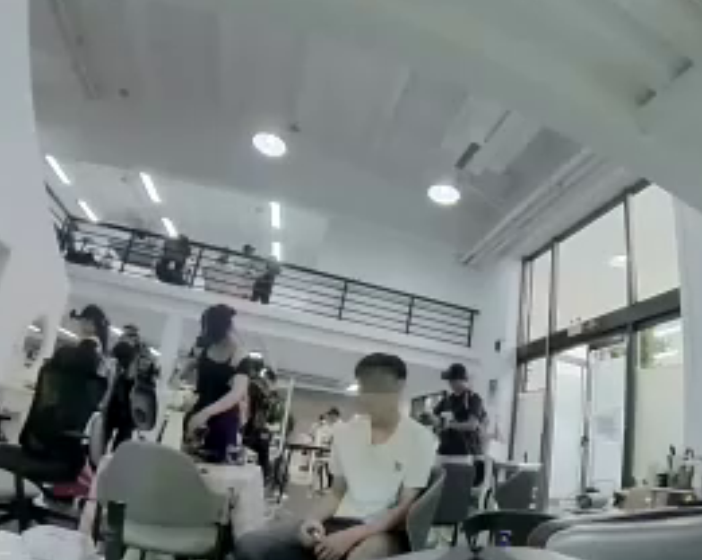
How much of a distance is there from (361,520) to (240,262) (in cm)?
609.2

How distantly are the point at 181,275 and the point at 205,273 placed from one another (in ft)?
1.250

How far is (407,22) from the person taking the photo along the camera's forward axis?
1461 mm

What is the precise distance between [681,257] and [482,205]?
407.1 cm

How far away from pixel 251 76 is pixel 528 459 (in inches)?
259.87

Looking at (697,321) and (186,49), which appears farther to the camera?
(186,49)

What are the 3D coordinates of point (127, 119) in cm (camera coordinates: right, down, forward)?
(-350.8, -249.3, 629.5)

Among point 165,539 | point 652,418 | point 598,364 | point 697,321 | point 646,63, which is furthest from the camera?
point 598,364

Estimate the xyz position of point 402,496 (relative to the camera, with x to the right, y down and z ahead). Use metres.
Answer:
(0.159, 0.813, 1.397)

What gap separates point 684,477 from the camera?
1913 mm

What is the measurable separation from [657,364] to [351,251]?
532.1 centimetres

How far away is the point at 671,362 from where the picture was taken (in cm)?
327.3

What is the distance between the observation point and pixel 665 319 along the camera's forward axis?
347.8 cm

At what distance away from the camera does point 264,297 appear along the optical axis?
688.4 centimetres

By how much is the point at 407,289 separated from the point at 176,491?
6318 millimetres

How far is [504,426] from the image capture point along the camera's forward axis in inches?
231.91

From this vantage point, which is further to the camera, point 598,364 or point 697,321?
point 598,364

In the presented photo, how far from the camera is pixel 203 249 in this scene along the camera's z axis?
702.3 centimetres

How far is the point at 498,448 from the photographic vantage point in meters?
5.838

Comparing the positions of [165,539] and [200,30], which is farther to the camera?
[200,30]

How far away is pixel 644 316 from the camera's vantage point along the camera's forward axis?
12.299 feet

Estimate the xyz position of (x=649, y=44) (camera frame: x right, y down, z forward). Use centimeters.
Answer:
(118.5, -109.8, 136.6)

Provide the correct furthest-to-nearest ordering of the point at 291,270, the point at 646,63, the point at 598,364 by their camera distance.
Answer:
the point at 291,270
the point at 598,364
the point at 646,63
